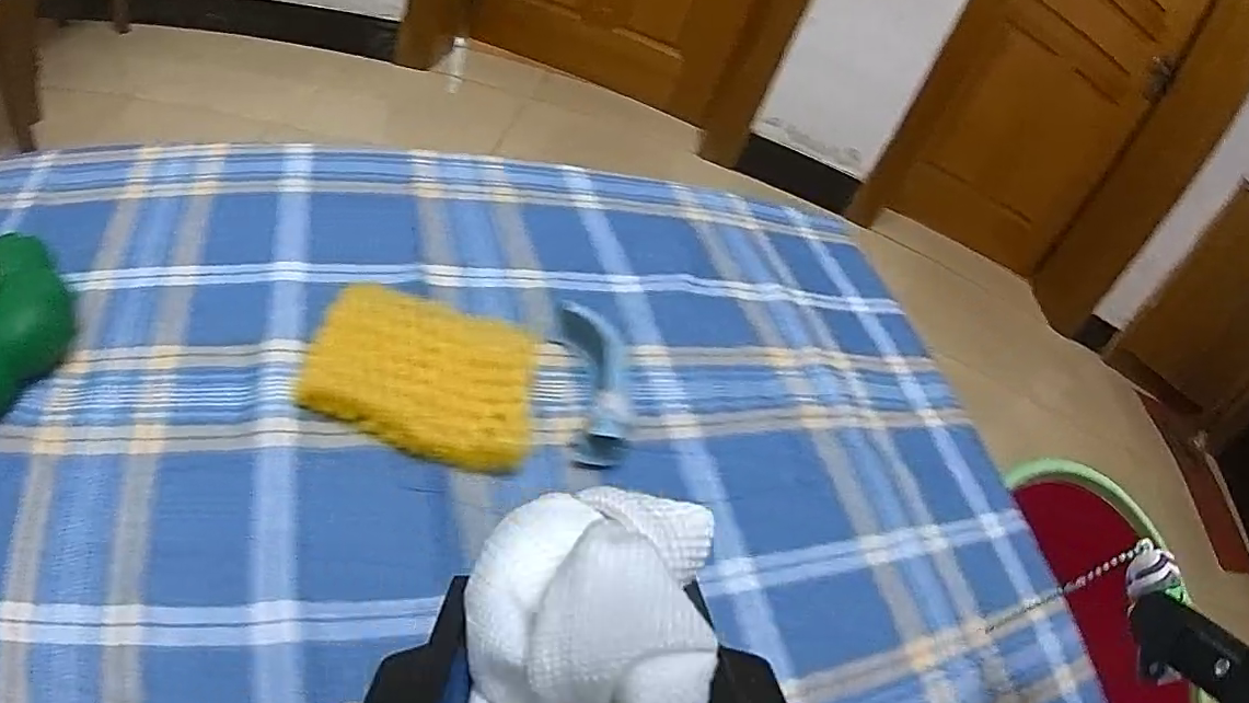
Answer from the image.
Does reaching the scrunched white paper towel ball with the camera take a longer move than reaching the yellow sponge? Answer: no
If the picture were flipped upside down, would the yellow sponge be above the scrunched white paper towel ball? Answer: no
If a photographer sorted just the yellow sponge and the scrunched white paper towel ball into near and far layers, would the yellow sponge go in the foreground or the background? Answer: the background
